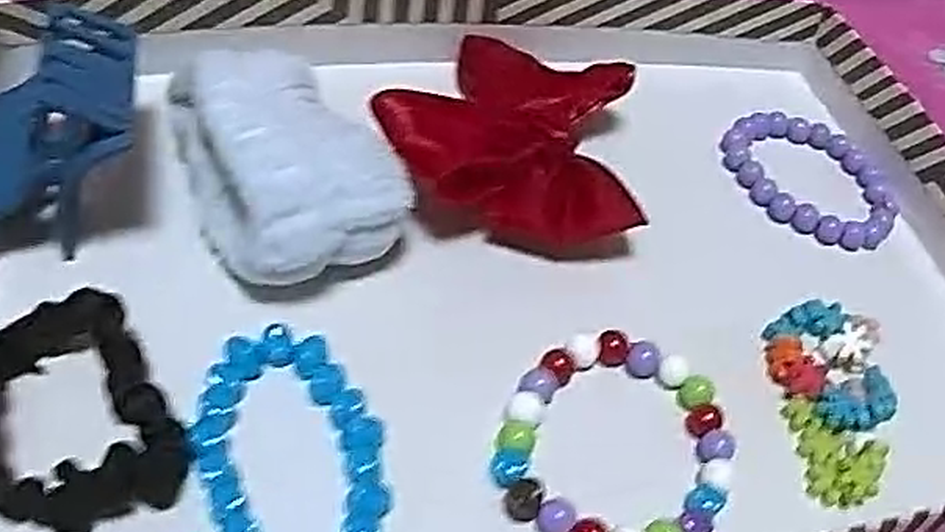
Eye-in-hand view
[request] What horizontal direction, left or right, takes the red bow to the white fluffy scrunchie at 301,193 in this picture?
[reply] left
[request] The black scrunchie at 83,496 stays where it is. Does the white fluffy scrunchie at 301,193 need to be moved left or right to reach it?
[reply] left
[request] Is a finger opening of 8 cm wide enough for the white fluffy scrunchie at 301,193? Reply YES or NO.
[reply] YES
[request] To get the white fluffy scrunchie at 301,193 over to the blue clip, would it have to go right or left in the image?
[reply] left
